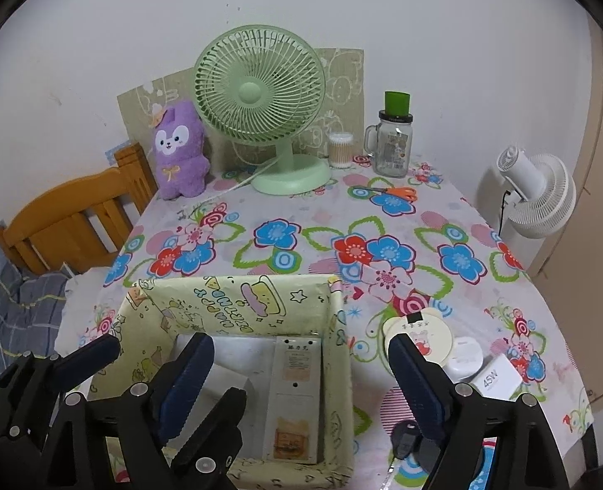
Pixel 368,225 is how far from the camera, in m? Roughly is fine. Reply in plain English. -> In this image, the depth of pixel 368,225 is roughly 0.40 meters.
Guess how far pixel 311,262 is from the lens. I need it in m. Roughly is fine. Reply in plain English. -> Pixel 311,262 has a depth from the camera of 0.34 meters.
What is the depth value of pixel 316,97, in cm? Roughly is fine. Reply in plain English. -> Relative to the camera, pixel 316,97 sits at a depth of 35 centimeters.
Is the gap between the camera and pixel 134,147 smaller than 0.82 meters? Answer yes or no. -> Yes.
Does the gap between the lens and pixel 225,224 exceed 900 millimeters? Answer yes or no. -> No.
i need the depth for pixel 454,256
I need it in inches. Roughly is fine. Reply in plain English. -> Pixel 454,256 appears at a camera distance of 13 inches.
